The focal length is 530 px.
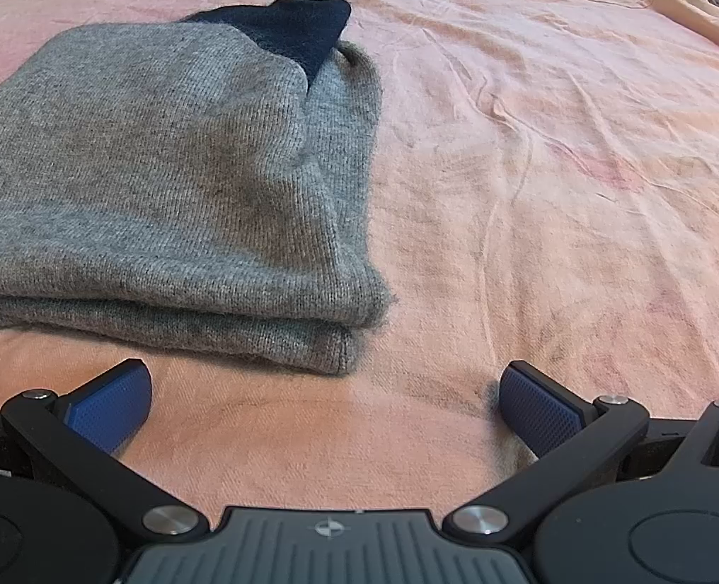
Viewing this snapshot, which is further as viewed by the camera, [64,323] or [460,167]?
[460,167]

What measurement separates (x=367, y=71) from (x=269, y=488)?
199 mm

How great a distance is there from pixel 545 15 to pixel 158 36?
1.180 ft

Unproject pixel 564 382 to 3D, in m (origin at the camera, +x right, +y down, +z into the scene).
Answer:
(0.059, 0.027, 0.144)

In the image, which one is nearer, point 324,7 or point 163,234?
point 163,234

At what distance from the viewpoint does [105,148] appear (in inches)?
7.22

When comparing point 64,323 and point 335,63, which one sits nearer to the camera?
point 64,323

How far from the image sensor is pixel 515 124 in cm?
25.6

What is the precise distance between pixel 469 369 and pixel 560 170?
0.410ft

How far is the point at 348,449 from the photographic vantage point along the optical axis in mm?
130

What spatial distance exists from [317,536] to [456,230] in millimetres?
150

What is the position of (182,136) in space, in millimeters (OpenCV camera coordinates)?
(-67, -58, 185)

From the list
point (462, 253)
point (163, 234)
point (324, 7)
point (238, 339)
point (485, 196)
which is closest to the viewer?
point (238, 339)

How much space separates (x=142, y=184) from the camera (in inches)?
6.86

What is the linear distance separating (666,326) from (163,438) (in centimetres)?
15.9

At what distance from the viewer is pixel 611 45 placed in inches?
14.73

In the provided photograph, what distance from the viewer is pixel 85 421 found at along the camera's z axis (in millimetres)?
88

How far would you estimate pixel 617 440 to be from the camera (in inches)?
2.93

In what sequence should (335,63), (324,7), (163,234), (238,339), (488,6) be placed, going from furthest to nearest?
1. (488,6)
2. (324,7)
3. (335,63)
4. (163,234)
5. (238,339)

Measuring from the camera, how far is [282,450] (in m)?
0.13

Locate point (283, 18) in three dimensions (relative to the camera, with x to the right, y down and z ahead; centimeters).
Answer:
(-4.1, -15.2, 26.4)

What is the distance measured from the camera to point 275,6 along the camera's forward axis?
282 mm

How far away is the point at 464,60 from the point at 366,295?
255 mm
